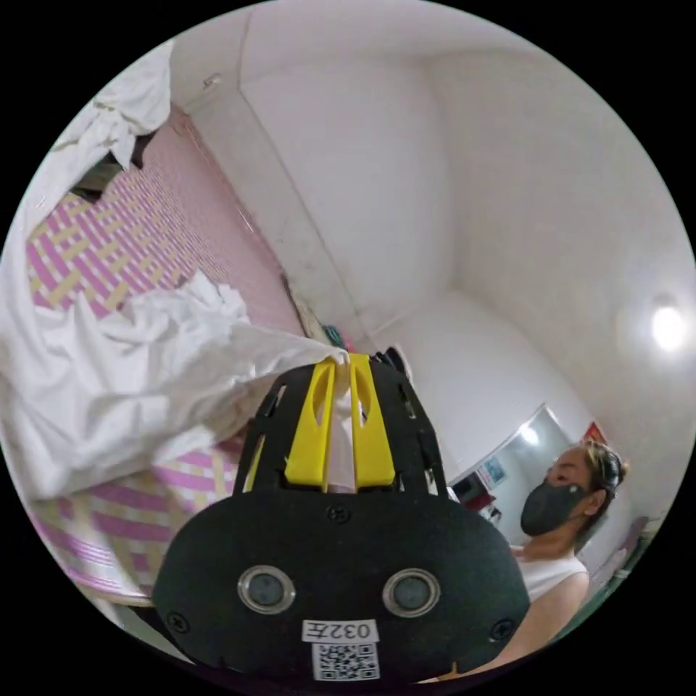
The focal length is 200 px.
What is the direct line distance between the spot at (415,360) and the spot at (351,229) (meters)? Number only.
2.03
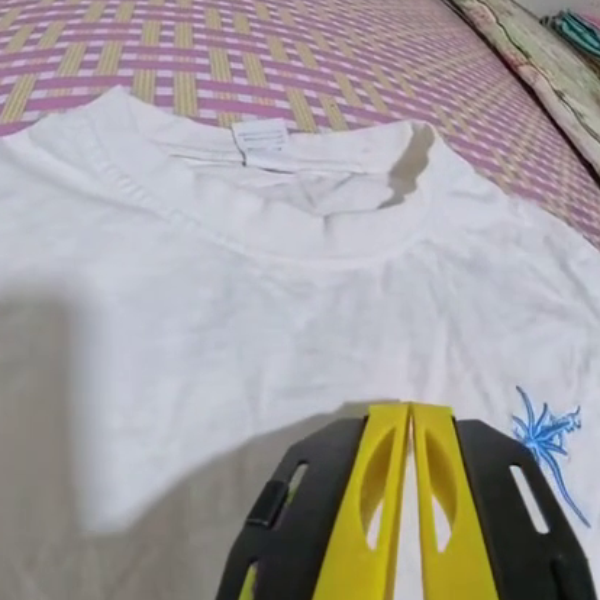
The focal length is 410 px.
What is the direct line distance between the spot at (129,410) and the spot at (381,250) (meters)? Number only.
0.18
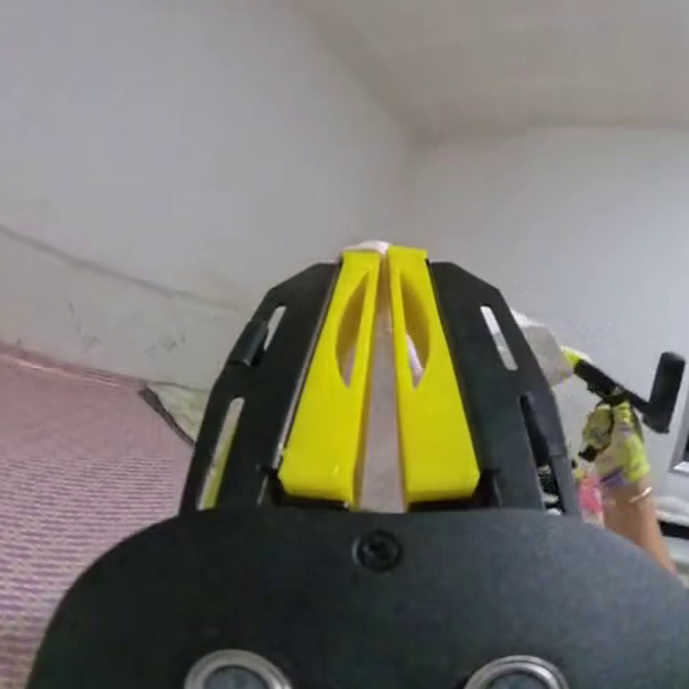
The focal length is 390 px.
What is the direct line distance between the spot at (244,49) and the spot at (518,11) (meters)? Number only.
1.75
